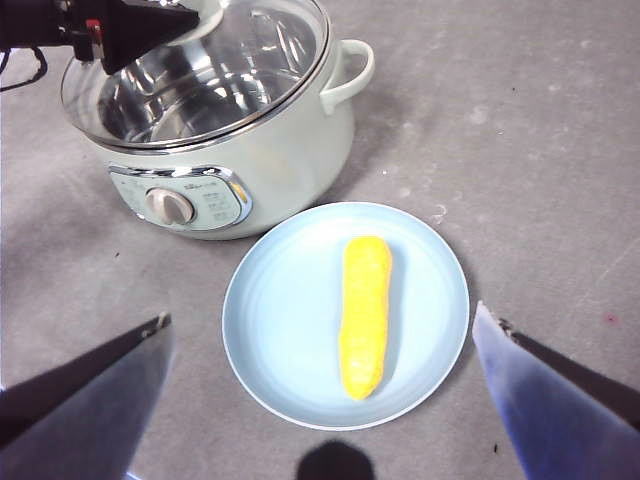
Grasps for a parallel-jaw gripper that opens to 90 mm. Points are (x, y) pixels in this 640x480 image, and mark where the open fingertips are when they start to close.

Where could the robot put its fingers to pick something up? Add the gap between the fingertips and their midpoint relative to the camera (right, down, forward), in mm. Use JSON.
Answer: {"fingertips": [[334, 319], [403, 320]], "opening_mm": 56, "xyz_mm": [32, 66, 363]}

